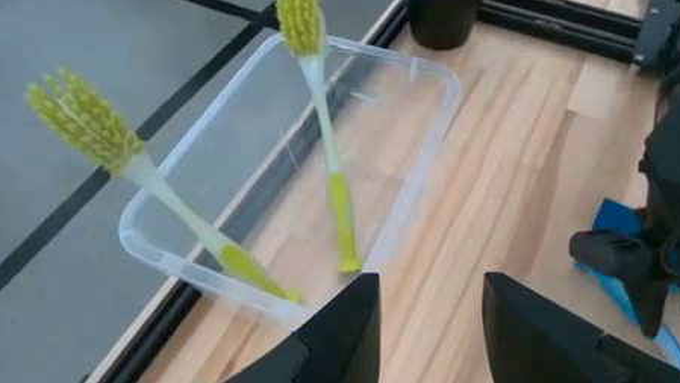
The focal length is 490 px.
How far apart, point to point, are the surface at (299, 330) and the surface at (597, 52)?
Roughly 68.7cm.
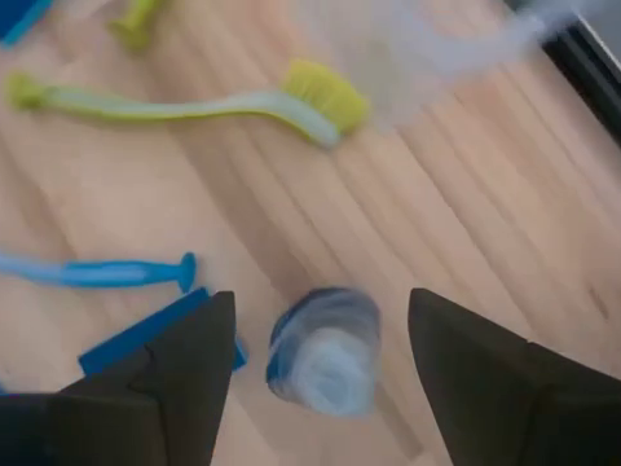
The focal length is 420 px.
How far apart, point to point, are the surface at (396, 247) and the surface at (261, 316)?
Roughly 11.2cm.
